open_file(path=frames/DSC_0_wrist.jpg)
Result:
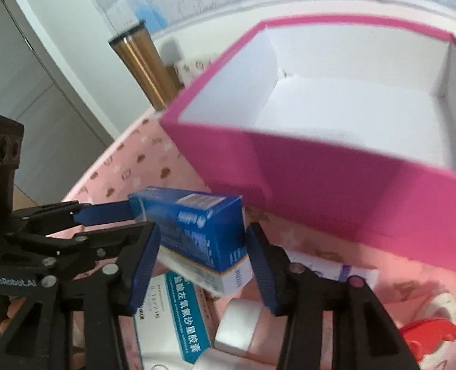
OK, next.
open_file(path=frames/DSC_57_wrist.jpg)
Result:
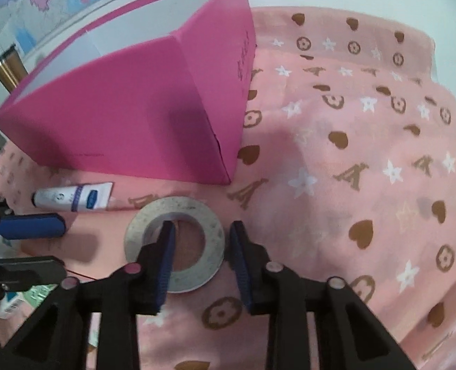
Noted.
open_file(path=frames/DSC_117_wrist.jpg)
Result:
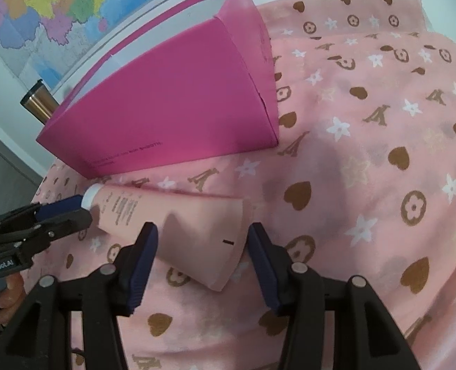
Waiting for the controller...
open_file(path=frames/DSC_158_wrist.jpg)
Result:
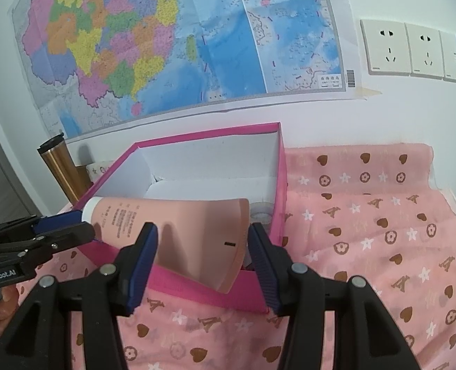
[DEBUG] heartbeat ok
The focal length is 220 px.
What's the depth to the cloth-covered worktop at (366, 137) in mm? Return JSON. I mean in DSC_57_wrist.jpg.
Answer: {"result_mm": 144}
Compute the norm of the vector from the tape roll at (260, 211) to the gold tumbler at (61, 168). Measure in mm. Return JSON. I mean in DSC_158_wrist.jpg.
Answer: {"result_mm": 491}
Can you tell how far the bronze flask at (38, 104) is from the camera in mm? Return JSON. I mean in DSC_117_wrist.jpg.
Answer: {"result_mm": 343}
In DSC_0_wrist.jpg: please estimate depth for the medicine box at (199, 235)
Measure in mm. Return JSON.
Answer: {"result_mm": 108}
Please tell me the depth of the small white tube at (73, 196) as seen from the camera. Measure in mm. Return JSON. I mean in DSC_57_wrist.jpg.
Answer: {"result_mm": 152}
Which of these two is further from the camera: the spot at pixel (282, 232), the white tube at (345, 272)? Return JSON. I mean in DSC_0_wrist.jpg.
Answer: {"result": "spot at pixel (282, 232)"}
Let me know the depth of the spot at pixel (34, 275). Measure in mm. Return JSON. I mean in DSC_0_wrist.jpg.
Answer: {"result_mm": 61}
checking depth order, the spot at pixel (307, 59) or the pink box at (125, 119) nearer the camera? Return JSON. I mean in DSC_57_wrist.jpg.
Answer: {"result": "pink box at (125, 119)"}
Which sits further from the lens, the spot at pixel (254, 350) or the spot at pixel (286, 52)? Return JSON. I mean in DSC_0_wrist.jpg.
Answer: {"result": "spot at pixel (286, 52)"}
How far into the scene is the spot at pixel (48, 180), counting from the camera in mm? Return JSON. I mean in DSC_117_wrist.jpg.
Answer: {"result_mm": 375}
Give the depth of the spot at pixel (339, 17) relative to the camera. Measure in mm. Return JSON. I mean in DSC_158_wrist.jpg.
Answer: {"result_mm": 209}
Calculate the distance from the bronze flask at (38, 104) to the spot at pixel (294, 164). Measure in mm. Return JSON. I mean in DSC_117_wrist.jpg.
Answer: {"result_mm": 572}
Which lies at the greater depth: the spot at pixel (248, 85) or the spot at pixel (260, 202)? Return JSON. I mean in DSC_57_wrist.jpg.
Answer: {"result": "spot at pixel (248, 85)"}
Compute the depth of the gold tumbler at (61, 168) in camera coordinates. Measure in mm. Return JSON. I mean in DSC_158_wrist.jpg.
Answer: {"result_mm": 426}
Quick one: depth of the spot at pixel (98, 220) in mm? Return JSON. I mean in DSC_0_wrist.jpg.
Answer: {"result_mm": 161}
